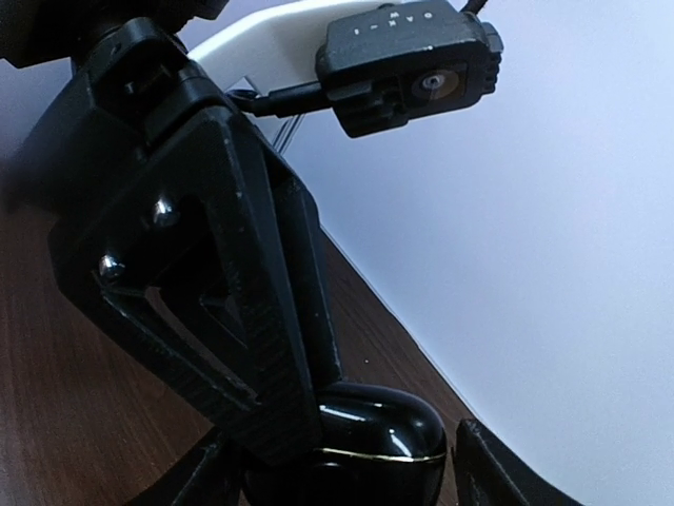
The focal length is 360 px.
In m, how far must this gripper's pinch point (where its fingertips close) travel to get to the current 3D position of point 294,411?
0.028

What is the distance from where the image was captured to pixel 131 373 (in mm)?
308

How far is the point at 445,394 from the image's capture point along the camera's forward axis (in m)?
0.552

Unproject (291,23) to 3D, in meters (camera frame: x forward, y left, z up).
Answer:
(0.090, 0.015, 0.066)

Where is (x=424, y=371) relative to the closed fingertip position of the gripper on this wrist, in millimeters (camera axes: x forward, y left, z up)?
(478, -138, -149)

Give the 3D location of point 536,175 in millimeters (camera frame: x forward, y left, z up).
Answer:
(496, -305, 118)

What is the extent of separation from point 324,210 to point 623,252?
586 millimetres

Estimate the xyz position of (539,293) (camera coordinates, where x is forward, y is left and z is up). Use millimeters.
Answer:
(503, -312, -67)

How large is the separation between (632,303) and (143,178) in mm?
591

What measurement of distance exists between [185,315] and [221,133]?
0.069 m

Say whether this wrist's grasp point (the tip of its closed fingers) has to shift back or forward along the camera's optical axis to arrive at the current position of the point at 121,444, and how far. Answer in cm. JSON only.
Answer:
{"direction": "forward", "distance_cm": 15.8}

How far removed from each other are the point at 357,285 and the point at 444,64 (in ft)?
1.900

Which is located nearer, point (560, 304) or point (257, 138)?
point (257, 138)

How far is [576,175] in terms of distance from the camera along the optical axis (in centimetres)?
45.5

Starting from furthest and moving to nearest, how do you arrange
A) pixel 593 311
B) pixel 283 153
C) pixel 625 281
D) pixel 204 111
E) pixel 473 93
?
pixel 283 153, pixel 593 311, pixel 625 281, pixel 473 93, pixel 204 111

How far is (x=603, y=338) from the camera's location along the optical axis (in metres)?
0.435

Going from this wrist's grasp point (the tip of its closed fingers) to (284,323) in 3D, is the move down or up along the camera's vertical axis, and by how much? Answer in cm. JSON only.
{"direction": "up", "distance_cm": 3.9}

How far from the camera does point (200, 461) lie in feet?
0.224

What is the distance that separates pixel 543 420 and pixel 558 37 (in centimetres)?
63.7

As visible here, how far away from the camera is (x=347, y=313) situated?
57.8cm

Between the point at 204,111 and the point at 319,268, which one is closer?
the point at 204,111

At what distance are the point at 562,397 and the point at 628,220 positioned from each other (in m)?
0.298

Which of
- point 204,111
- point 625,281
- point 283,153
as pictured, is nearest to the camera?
point 204,111

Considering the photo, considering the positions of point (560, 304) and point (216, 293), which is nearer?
point (216, 293)

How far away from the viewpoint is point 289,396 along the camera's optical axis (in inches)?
2.93

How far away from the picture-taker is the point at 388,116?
0.107 m

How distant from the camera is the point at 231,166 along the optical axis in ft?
0.229
